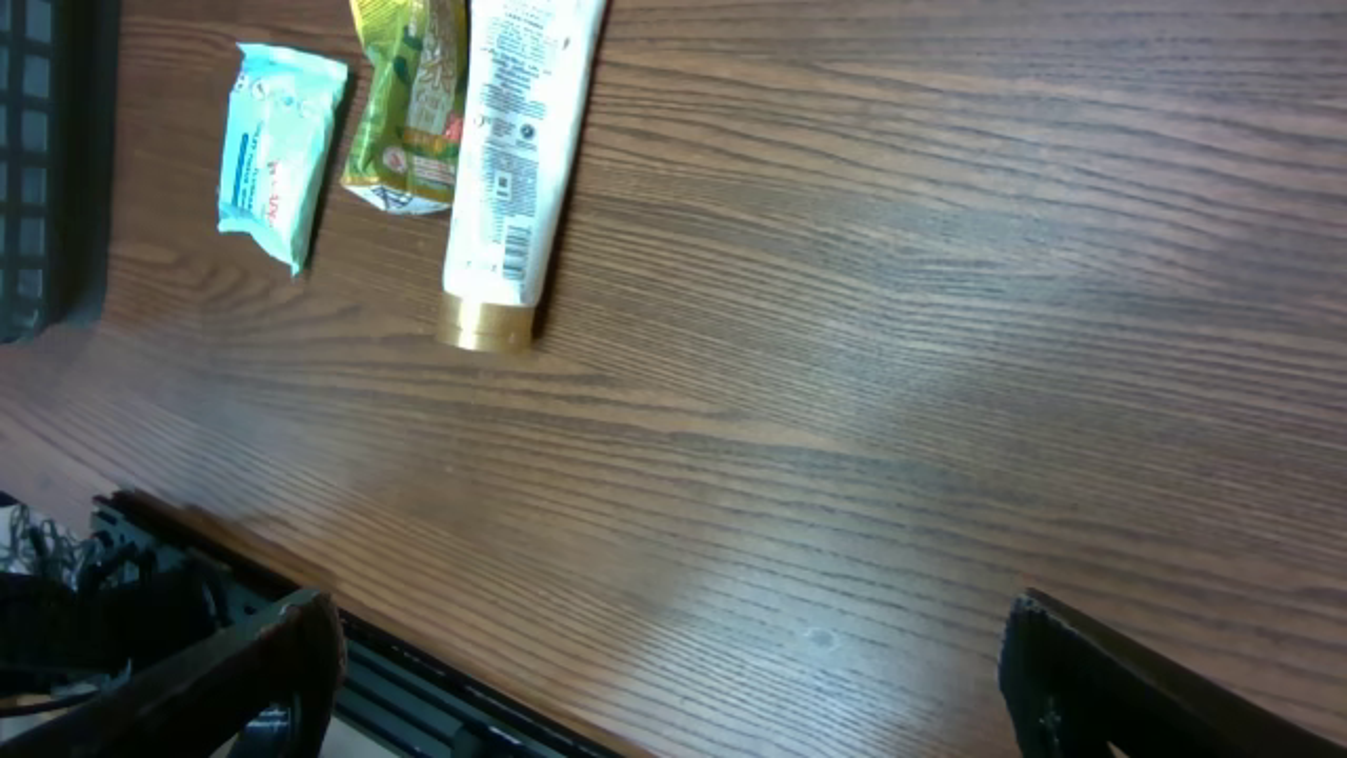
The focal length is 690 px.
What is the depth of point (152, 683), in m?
0.065
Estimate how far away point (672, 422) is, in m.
0.347
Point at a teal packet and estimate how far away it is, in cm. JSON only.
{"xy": [291, 83], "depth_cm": 41.0}
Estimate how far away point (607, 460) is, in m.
0.364
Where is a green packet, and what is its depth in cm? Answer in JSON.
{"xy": [390, 158], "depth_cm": 34.8}
